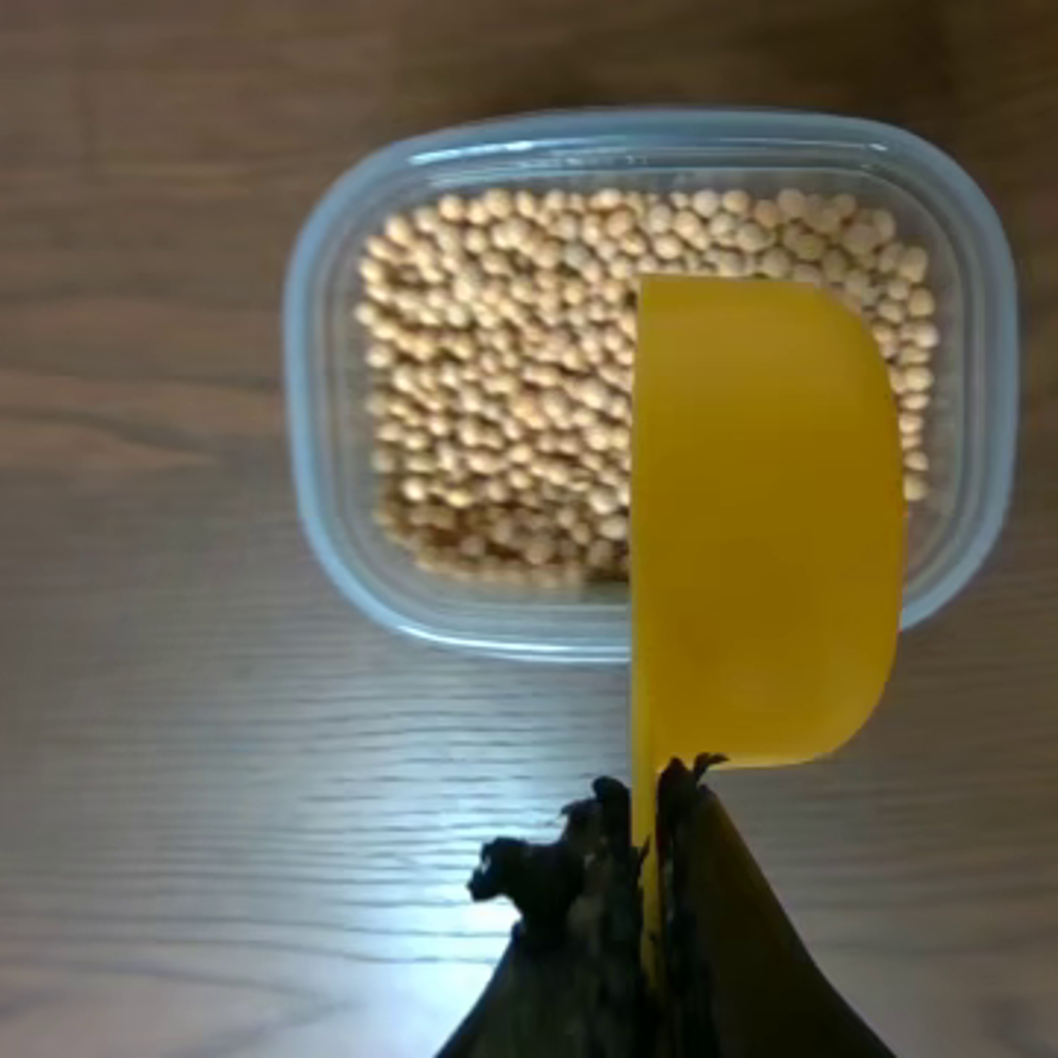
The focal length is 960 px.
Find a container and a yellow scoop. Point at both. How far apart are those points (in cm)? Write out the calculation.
Container: pixel (577, 148), depth ≈ 20.9 cm
Yellow scoop: pixel (765, 430), depth ≈ 10.1 cm
Offset across the image ≈ 7.7 cm
Depth offset = 20.9 − 10.1 = 10.8 cm
Total distance = √(offset across the image² + depth offset²) = √(7.7² + 10.8²) = 13.3 cm
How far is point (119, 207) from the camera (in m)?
0.280
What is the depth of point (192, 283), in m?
0.282
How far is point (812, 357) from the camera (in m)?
0.105
